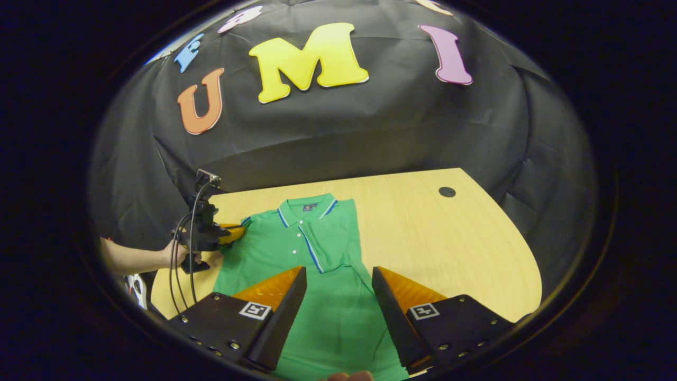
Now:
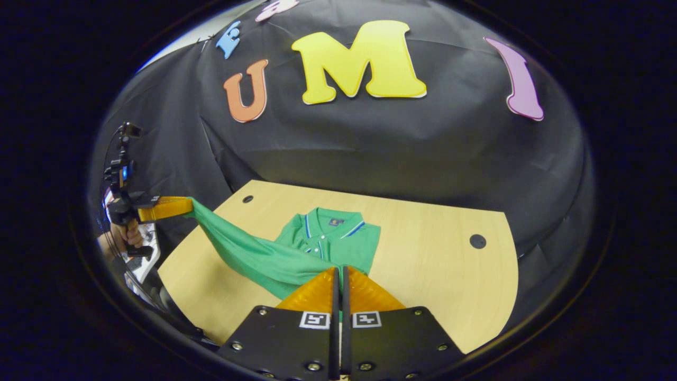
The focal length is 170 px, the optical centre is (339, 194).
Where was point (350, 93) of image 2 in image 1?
[303, 87]
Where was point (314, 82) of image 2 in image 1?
[270, 82]
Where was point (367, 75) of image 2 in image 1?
[318, 69]
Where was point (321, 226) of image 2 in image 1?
[296, 213]
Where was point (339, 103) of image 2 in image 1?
[294, 98]
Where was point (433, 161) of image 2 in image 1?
[384, 134]
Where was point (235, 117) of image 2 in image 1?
[189, 130]
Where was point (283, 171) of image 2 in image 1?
[243, 175]
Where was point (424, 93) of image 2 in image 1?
[367, 78]
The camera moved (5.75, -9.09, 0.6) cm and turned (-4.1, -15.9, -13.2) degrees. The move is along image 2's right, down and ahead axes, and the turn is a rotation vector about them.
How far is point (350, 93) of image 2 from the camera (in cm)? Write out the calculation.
Same point in image 1: (303, 87)
Lens distortion: too large to triangulate
Depth by eye: about 37.6 cm
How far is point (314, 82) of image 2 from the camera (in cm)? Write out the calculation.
Same point in image 1: (270, 82)
Lens distortion: too large to triangulate
Depth by eye: about 38.6 cm
